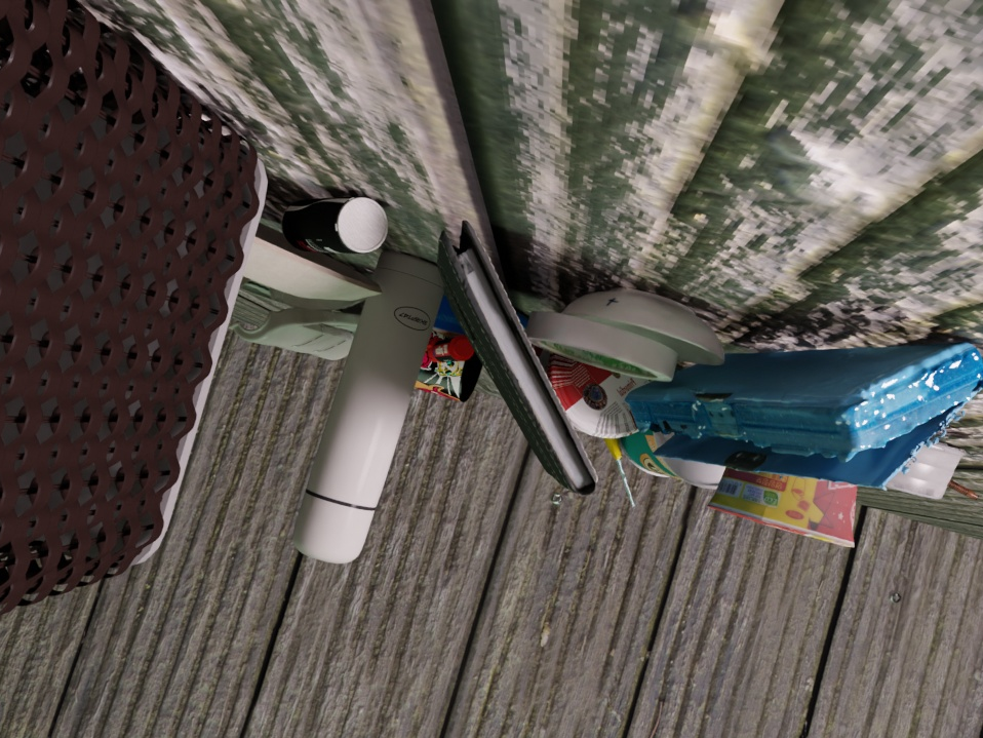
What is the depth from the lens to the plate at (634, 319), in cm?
57.6
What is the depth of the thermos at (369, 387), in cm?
68.4
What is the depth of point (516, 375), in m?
0.58
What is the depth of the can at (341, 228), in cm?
54.6
